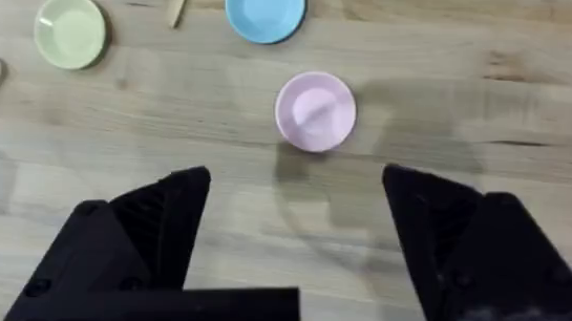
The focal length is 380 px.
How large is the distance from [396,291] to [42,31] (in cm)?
45.7

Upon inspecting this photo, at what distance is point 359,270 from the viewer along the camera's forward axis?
1.300ft

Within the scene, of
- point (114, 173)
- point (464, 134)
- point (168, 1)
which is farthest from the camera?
point (114, 173)

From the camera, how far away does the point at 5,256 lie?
0.451m

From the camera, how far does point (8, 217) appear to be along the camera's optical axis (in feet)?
1.461

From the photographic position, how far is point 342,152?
385 millimetres

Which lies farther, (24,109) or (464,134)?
(24,109)

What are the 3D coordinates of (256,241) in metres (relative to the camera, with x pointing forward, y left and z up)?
(0.408, 0.031, -0.086)

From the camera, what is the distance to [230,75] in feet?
1.286

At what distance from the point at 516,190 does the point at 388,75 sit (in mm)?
166

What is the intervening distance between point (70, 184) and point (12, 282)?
0.465 ft

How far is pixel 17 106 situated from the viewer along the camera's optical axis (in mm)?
429

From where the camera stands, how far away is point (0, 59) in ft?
1.394

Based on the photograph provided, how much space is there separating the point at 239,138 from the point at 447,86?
0.211 metres

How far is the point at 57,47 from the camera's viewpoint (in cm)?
40.9

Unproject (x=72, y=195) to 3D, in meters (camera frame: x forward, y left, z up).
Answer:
(0.431, 0.236, -0.039)

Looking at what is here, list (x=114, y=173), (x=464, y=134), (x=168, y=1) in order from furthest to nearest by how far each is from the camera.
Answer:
(x=114, y=173) → (x=168, y=1) → (x=464, y=134)

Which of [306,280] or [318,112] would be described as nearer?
[318,112]

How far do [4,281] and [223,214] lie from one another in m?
0.276

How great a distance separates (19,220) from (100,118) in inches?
6.14

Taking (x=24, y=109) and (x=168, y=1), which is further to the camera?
(x=24, y=109)

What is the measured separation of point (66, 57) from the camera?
0.408 metres

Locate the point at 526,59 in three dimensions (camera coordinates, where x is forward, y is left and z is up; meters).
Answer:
(0.351, -0.225, 0.095)
